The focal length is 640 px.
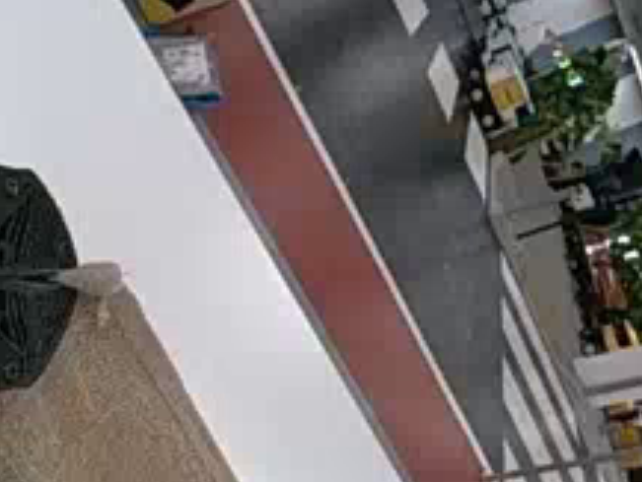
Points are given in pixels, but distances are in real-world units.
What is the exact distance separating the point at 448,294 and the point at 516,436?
1212 mm

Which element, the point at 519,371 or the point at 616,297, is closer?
the point at 519,371

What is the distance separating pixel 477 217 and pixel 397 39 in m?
1.775

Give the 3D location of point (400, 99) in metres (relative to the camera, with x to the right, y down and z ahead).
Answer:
(0.608, -1.089, 5.054)

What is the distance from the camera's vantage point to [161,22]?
210.6 cm

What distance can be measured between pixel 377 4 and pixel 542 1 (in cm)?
648.9

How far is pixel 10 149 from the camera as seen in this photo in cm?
32.6

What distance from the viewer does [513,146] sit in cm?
842.9

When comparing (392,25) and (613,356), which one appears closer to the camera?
(392,25)

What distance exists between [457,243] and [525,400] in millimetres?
1421

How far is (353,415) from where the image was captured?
0.559 m

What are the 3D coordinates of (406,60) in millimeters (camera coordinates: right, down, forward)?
(739, -1566, 5728)

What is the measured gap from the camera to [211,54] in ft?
6.765

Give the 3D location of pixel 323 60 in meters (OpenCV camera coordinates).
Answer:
(0.011, -1.003, 3.646)

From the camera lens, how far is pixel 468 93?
852.5 centimetres

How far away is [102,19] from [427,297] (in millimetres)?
3487

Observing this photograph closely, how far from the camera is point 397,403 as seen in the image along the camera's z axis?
2.834 metres

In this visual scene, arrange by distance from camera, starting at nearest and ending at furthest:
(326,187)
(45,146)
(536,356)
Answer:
(45,146) < (326,187) < (536,356)

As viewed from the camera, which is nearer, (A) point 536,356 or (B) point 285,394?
(B) point 285,394

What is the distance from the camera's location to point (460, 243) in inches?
200.31

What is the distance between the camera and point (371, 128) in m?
4.007

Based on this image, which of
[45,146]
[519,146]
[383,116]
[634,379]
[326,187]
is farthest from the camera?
[519,146]

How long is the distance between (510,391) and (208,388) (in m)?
4.771
